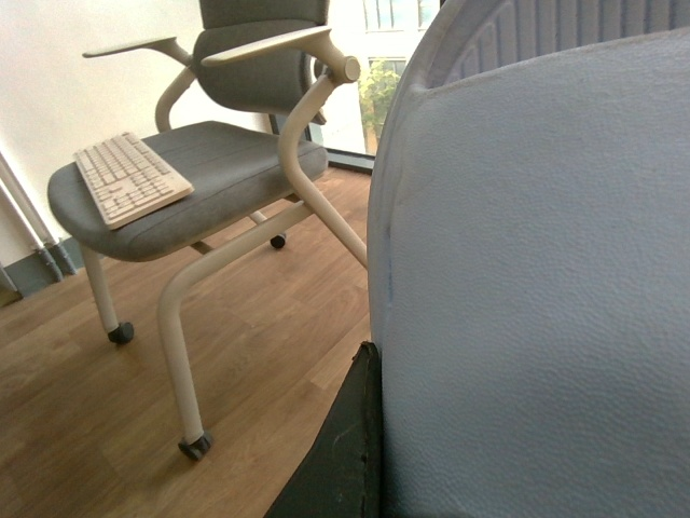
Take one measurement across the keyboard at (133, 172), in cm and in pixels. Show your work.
Real size ≈ 12.1 cm
Endpoints: (91, 193), (162, 159)
Size in pixels = sqrt((162 - 91)^2 + (193 - 159)^2) = 79 px
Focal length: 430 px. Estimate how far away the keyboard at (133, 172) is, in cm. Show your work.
Distance = focal length * real size / size in pixels = 430 * 12.1 / 79 = 65.9 cm
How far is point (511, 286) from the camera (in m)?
0.07
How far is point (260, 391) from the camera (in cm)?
83.7
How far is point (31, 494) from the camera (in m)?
0.72
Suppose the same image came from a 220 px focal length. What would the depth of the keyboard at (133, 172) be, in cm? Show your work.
Distance = focal length * real size / size in pixels = 220 * 12.1 / 79 = 33.7 cm
